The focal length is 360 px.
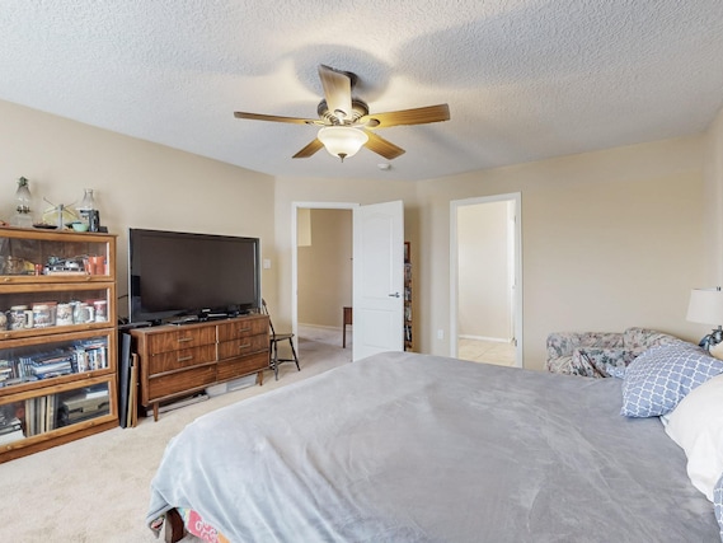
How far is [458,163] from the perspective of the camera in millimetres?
4035

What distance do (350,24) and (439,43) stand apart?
0.48 m

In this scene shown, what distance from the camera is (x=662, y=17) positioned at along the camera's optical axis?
170 centimetres

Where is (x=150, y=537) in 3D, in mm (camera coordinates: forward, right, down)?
(1609, -952, 1197)

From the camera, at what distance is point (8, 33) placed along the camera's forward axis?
1799 millimetres

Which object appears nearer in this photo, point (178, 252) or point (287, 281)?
point (178, 252)

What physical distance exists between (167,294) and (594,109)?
12.2ft

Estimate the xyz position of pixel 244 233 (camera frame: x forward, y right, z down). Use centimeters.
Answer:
(425, -139, -45)

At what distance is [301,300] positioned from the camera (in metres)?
7.61

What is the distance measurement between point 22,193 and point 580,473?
353 cm

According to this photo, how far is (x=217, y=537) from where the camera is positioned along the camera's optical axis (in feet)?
4.11

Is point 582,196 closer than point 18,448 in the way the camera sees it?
No

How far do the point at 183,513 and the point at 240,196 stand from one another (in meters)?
3.38

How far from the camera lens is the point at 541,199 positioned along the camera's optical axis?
395 cm

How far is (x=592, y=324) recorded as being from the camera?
3665 millimetres

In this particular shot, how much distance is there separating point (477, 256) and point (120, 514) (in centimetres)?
596

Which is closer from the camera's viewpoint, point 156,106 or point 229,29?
point 229,29

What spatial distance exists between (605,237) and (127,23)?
13.5 ft

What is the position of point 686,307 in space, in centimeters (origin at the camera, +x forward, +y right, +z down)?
(329, 292, 32)

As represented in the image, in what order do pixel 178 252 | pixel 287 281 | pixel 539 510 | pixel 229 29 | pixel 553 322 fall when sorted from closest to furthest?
pixel 539 510 < pixel 229 29 < pixel 178 252 < pixel 553 322 < pixel 287 281

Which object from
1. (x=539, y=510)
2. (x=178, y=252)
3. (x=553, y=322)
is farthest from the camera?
(x=553, y=322)

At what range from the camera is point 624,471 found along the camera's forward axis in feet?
3.49

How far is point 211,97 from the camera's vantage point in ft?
8.08
